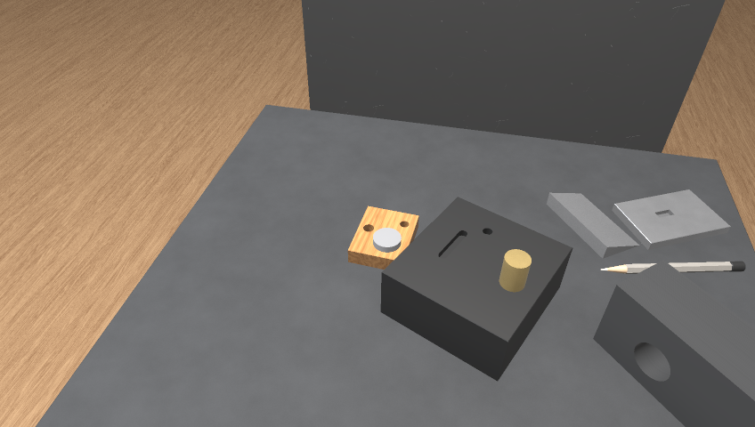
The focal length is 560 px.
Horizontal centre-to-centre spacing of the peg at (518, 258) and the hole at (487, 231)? 64 mm
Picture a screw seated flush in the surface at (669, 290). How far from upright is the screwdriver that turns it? 0°
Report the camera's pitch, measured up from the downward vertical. 49°
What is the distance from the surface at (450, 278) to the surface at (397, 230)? 114 mm
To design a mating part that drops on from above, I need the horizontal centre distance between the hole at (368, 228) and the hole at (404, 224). 38 mm
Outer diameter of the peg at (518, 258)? 22 mm
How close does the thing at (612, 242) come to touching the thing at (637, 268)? 17 mm
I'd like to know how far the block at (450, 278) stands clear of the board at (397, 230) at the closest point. 11 mm
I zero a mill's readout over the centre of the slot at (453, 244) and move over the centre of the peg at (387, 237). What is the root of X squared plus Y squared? 71 mm
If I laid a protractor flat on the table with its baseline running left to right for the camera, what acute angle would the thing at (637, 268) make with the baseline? 2°
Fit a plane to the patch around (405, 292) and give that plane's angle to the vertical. 0°
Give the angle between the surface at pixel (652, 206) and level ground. 0°
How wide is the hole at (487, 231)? 9 mm
